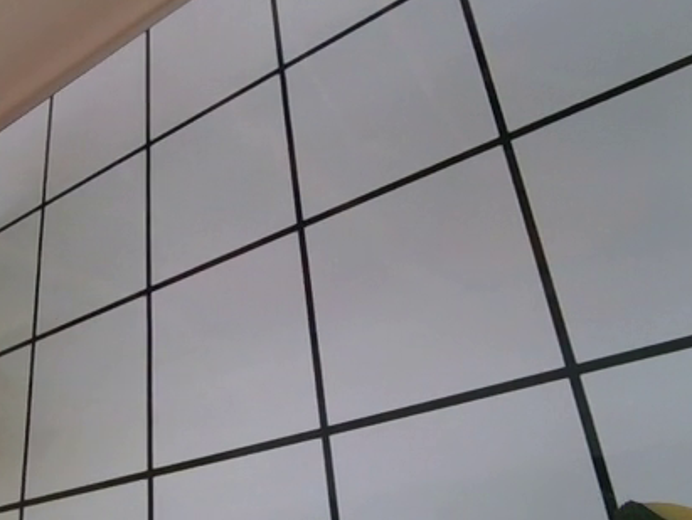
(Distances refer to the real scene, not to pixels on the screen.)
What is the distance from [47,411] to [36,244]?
12.3 cm

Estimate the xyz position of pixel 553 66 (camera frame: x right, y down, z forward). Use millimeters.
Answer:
(83, -78, 284)

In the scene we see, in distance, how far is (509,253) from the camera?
264 millimetres

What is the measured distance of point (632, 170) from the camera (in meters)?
0.253

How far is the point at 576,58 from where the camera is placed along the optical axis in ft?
0.921

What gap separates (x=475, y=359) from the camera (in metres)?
0.255

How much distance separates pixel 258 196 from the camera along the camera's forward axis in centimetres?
34.0

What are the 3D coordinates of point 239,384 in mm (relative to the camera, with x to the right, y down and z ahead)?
(-49, 58, 304)

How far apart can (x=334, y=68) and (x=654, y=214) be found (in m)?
0.173

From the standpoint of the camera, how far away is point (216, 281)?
33.4cm

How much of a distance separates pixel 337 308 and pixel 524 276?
0.080 meters

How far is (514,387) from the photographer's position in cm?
24.3

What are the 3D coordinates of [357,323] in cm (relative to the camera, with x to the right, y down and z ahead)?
(0.5, 2.7, 28.4)

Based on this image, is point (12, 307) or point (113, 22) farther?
point (113, 22)

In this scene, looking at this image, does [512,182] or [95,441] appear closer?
[512,182]

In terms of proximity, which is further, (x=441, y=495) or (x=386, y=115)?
(x=386, y=115)

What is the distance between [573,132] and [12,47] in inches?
16.52

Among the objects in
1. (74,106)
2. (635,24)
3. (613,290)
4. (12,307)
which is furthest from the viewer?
(74,106)

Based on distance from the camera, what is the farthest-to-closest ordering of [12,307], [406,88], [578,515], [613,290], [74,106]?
[74,106] → [12,307] → [406,88] → [613,290] → [578,515]

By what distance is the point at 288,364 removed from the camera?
0.967ft

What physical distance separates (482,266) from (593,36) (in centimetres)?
10.3

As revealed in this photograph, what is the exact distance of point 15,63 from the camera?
50.0 cm

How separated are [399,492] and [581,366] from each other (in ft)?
0.263
